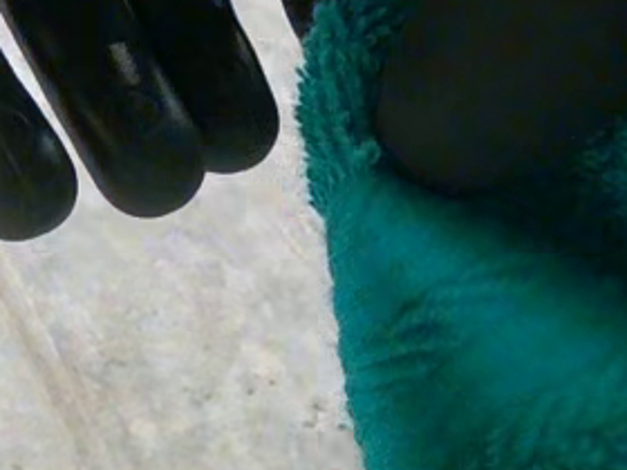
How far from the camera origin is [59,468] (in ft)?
2.224

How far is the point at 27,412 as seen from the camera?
27.26 inches

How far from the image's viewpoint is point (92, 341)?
0.738m

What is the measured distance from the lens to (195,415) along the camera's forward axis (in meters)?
0.730

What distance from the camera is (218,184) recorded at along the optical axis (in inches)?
33.40

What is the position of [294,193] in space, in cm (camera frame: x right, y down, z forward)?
(-2.0, -4.1, 87.1)

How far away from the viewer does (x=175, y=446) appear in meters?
0.713

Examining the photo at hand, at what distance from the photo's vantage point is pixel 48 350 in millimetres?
724

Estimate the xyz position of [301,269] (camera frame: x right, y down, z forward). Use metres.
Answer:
(-0.013, 0.032, 0.829)

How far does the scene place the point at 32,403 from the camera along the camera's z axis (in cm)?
69.8

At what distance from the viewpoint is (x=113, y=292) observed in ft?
2.513

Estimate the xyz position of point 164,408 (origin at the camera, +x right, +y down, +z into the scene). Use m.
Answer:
(-0.125, 0.144, 0.725)
